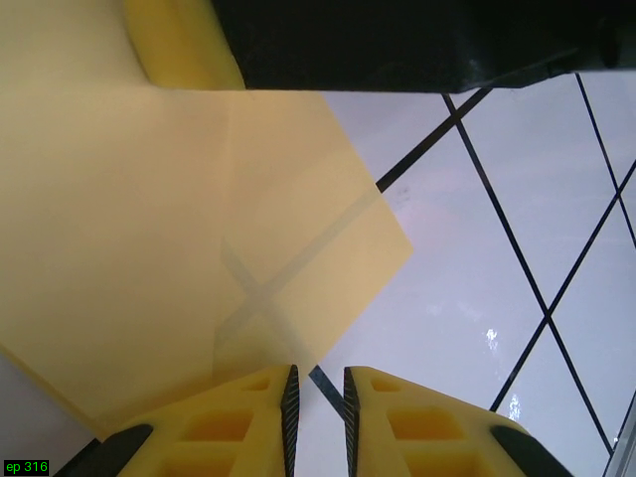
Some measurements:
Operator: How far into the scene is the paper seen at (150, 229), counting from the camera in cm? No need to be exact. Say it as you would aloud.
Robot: nine centimetres
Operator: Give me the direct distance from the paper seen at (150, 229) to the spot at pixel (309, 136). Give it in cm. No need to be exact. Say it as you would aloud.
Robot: five centimetres
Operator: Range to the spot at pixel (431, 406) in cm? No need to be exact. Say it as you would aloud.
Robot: seven centimetres
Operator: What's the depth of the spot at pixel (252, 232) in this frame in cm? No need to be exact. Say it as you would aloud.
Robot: ten centimetres
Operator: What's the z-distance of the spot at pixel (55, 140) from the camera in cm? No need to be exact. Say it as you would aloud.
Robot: eight centimetres
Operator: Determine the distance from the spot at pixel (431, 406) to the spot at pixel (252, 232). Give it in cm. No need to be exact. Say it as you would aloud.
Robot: six centimetres
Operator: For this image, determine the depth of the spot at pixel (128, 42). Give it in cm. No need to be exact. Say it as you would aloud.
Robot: nine centimetres
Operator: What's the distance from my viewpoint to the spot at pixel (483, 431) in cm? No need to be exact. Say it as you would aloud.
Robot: six centimetres
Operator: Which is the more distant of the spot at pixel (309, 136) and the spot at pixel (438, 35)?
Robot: the spot at pixel (309, 136)
